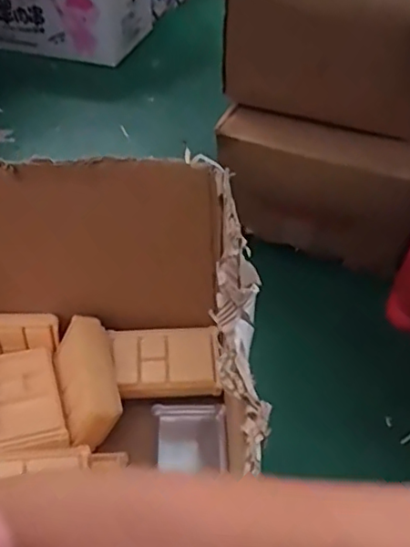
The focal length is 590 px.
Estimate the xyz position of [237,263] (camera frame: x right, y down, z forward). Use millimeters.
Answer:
(27, -9, 499)

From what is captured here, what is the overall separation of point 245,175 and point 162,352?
2.088 ft

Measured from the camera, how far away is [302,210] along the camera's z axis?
130.5 centimetres

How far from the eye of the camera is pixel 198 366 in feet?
2.335

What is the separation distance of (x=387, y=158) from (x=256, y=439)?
41.37 inches

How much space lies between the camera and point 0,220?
2.162 feet

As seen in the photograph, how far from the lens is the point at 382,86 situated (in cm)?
117.3

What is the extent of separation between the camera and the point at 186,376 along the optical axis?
2.332ft

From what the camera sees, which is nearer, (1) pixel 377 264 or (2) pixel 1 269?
(2) pixel 1 269

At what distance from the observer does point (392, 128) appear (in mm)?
1248

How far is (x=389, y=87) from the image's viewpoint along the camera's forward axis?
117.3cm

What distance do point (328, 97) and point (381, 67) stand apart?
0.414 ft

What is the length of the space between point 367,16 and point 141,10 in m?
1.120

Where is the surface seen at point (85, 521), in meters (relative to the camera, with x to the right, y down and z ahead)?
(-0.055, 0.113, 0.273)

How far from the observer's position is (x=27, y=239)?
696 millimetres

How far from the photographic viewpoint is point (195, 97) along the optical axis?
5.940 ft

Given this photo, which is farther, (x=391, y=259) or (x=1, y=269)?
(x=391, y=259)

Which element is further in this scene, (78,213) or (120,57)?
(120,57)

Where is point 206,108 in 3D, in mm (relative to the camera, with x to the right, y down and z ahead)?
(4, -509, 1810)

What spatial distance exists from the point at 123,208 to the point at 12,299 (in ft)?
0.716

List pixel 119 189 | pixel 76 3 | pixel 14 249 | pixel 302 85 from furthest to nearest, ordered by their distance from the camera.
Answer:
pixel 76 3, pixel 302 85, pixel 14 249, pixel 119 189

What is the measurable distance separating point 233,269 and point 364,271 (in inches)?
35.13

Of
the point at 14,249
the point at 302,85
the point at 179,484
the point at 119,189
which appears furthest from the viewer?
the point at 302,85
